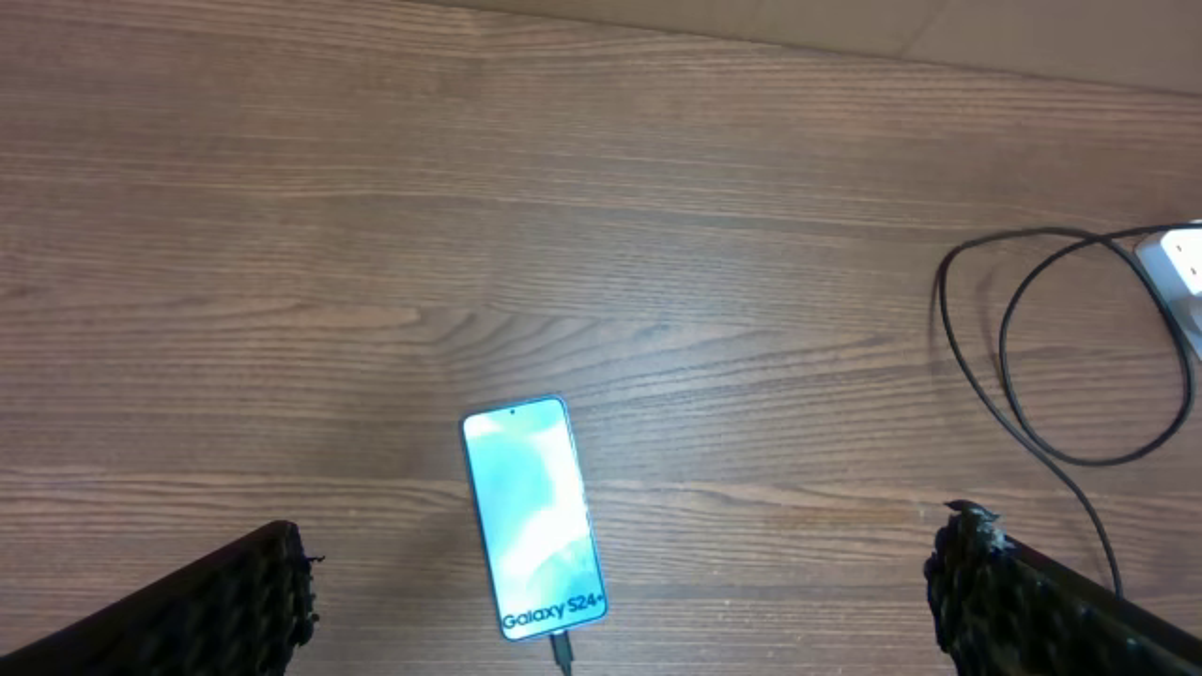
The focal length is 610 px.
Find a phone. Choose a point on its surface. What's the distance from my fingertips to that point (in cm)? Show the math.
Where the fingertips would meet: at (596, 555), depth ≈ 9.5 cm
Phone: at (536, 521), depth ≈ 42.7 cm
Ahead = object depth - fingertip depth = 42.7 - 9.5 = 33.2 cm
Right of the fingertips ≈ -4.6 cm
Down from the fingertips ≈ 9.3 cm
Straight-line distance = sqrt(ahead^2 + right^2 + down^2) = sqrt(33.2^2 + (-4.6)^2 + 9.3^2) = 34.8 cm
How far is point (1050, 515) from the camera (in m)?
0.491
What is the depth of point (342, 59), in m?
0.476
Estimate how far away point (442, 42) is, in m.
0.490
